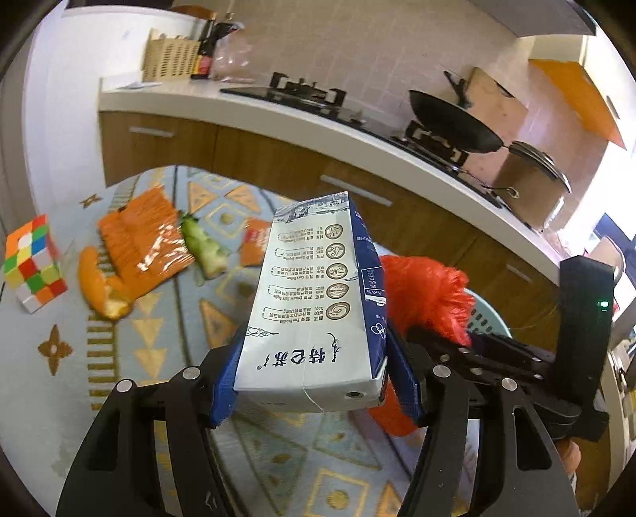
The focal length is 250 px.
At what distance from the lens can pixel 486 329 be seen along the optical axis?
1.522 feet

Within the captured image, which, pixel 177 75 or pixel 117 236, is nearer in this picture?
pixel 117 236

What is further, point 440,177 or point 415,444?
point 440,177

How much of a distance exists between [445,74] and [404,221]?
41.8 cm

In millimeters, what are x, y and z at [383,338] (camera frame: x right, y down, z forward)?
(24, 28, 87)

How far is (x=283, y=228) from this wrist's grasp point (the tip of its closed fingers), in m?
0.059

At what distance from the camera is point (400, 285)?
0.565ft

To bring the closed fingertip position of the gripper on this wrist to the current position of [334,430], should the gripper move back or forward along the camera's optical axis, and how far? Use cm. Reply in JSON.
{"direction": "forward", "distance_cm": 3.0}

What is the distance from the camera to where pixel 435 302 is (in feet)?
0.515

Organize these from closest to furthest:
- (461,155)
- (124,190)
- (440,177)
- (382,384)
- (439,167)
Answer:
(382,384)
(124,190)
(440,177)
(439,167)
(461,155)

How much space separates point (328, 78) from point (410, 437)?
1.040 meters

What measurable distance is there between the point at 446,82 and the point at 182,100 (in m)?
0.917

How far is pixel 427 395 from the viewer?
0.066 meters

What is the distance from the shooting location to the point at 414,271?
168 millimetres

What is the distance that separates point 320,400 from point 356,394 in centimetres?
1.5

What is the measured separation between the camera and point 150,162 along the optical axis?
0.445 meters

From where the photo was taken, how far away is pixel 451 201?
0.417 m

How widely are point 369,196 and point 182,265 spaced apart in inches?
14.06

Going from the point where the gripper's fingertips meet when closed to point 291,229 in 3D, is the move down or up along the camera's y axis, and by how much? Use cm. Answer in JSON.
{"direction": "up", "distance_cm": 5.4}

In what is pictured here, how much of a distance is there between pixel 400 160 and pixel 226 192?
0.293m

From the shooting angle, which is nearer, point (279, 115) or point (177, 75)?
point (279, 115)

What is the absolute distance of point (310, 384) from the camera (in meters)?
0.078

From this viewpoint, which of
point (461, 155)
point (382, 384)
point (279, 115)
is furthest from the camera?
point (461, 155)

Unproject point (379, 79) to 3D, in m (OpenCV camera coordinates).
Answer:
(0.230, -0.701, 0.720)

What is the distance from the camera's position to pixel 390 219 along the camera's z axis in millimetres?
482

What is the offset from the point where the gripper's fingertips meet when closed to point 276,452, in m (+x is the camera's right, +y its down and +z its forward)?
(-0.030, 0.099, 0.003)

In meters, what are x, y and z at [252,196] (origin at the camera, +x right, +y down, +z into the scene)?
(-0.094, -0.095, 0.328)
